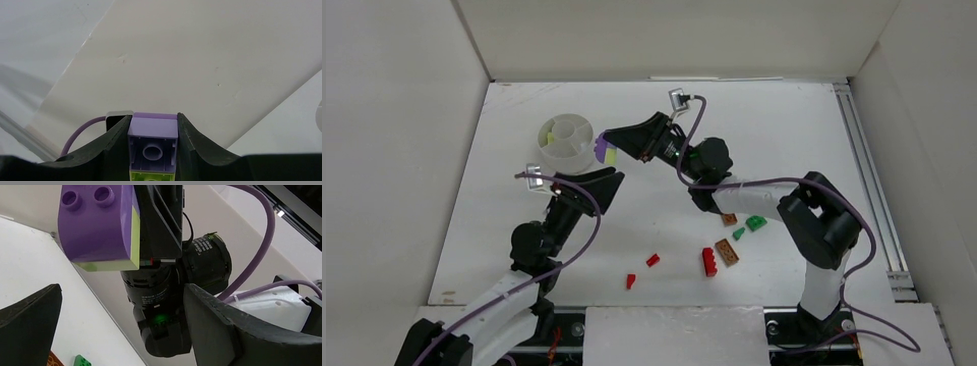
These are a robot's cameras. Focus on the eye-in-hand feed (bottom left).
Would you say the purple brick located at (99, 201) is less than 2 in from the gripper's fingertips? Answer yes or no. No.
